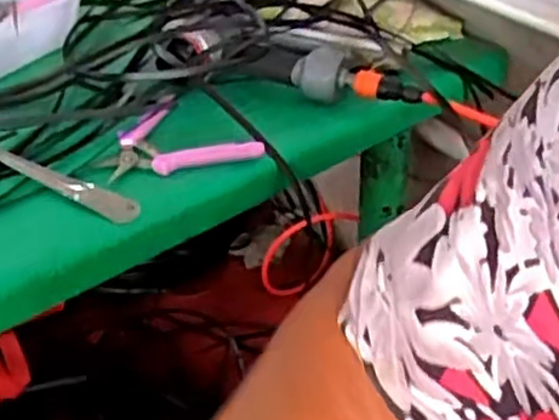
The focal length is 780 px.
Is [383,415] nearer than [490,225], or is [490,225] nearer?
[490,225]

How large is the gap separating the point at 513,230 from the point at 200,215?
0.43m

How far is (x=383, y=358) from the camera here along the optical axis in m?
0.31

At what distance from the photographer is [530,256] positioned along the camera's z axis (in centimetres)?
24.7

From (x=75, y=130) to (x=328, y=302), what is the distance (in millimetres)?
440

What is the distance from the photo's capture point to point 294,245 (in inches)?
49.47

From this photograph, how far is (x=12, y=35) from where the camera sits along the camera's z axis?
2.679 ft

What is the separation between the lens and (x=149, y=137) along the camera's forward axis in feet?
2.32

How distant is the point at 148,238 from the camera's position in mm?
627

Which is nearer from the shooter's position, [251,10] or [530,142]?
[530,142]

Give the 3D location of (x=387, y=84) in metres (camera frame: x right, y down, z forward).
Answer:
(0.104, -0.121, 0.759)

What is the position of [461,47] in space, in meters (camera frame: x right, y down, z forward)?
(0.202, -0.180, 0.875)

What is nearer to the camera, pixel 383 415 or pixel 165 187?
pixel 383 415

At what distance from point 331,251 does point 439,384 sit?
1000 mm

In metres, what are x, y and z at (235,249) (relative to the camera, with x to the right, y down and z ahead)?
(-0.073, 0.066, 1.297)

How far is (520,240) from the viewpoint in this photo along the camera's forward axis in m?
0.25

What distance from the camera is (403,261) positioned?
303 mm

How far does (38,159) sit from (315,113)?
261 millimetres

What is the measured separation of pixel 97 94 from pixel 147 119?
0.261 feet

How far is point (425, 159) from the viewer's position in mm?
1023

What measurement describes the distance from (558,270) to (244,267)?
108.5 centimetres

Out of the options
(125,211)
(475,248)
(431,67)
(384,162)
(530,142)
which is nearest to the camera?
(530,142)

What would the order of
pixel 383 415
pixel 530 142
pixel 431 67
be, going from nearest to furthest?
pixel 530 142, pixel 383 415, pixel 431 67
